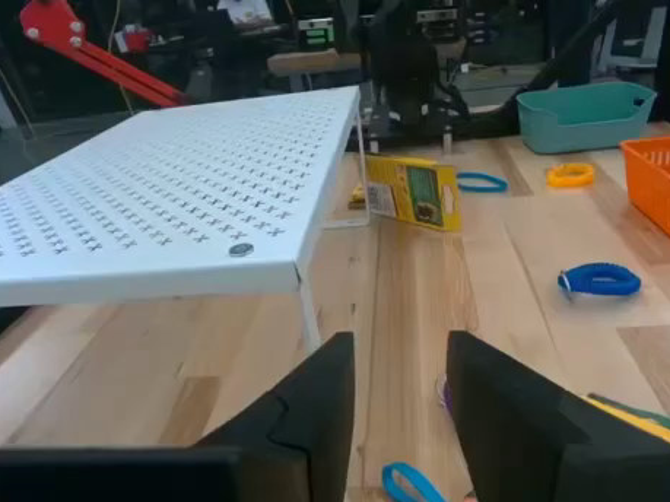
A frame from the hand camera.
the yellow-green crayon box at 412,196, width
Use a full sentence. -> A grasp on the yellow-green crayon box at 412,196 requires a jaw opening of about 6.6 cm.
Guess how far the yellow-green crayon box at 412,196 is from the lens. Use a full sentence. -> The estimated depth of the yellow-green crayon box at 412,196 from the camera is 46.9 cm.
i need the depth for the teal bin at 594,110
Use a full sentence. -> The range from the camera to the teal bin at 594,110 is 63.2 cm.
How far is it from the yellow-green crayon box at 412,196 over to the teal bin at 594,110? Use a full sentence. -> The straight-line distance between the yellow-green crayon box at 412,196 and the teal bin at 594,110 is 34.0 cm.
